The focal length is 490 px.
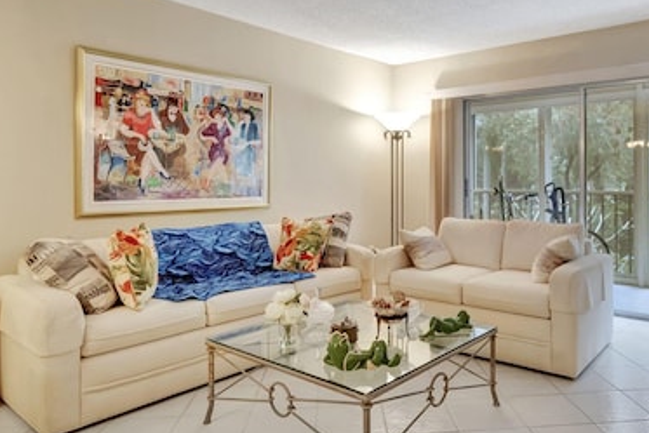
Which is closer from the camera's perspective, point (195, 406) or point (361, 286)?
point (195, 406)

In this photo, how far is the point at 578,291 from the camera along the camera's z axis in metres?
2.67

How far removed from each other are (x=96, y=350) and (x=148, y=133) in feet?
5.11

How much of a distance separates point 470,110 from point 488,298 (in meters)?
2.39

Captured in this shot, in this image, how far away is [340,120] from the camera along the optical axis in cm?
473

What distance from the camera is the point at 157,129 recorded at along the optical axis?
357 cm

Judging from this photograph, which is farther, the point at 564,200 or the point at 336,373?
the point at 564,200

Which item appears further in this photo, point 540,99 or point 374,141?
point 374,141

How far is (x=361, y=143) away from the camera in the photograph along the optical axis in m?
4.94

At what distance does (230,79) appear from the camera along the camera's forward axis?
3.89m

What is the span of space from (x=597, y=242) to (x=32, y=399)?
4237 mm

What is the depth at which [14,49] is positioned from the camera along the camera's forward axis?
2.99m

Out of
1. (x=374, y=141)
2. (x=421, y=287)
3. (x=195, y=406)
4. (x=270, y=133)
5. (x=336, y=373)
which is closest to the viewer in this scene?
(x=336, y=373)

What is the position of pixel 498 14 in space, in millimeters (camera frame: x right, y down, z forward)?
(1319, -1527, 3450)

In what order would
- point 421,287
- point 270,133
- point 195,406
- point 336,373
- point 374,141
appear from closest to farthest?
point 336,373 → point 195,406 → point 421,287 → point 270,133 → point 374,141

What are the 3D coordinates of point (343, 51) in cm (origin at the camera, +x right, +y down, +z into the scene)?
(21, -161, 469)

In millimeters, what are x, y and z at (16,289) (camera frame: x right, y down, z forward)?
(-1463, 342, 2693)

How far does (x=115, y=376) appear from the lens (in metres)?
2.60

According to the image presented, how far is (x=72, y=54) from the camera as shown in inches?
126

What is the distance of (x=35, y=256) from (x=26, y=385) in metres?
0.61

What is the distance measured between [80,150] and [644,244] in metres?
4.42

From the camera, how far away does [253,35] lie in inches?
159

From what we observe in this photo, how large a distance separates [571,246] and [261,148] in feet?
8.26
